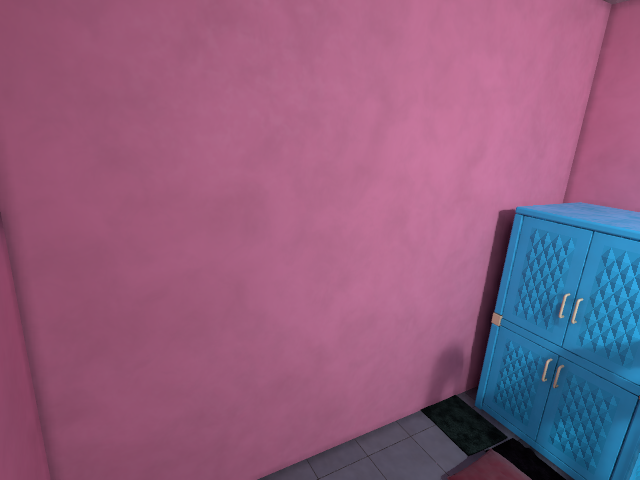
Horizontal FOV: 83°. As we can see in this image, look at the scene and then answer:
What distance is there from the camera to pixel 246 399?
5.262 ft

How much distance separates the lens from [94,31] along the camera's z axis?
1009 millimetres

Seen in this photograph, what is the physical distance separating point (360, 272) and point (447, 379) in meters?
1.148

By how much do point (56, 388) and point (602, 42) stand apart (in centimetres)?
320.9

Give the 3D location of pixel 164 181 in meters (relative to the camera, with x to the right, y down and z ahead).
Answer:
(-0.513, -0.193, 1.201)

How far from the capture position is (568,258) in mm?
1786

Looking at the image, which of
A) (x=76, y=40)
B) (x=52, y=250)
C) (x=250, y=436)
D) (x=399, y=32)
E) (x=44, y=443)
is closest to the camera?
(x=76, y=40)

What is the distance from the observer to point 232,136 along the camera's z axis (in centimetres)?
126.9

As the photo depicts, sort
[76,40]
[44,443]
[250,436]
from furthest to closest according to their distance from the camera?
[250,436] > [44,443] > [76,40]

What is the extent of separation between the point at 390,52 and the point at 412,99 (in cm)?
22.3

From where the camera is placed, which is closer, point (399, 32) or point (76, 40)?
point (76, 40)

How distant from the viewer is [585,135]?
7.523 feet

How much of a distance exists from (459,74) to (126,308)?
5.629 feet

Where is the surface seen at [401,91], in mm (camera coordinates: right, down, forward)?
(350, -638, 1564)

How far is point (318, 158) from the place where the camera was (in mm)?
1456

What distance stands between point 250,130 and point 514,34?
145.4 cm

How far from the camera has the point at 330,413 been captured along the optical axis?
6.206ft

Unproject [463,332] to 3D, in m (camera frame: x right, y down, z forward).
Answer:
(0.901, 0.581, 2.286)

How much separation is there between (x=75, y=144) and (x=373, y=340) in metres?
1.528

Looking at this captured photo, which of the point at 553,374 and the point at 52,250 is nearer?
the point at 52,250

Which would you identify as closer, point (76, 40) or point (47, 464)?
point (76, 40)

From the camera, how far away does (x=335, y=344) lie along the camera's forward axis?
69.94 inches

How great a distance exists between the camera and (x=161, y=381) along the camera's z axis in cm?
138.6
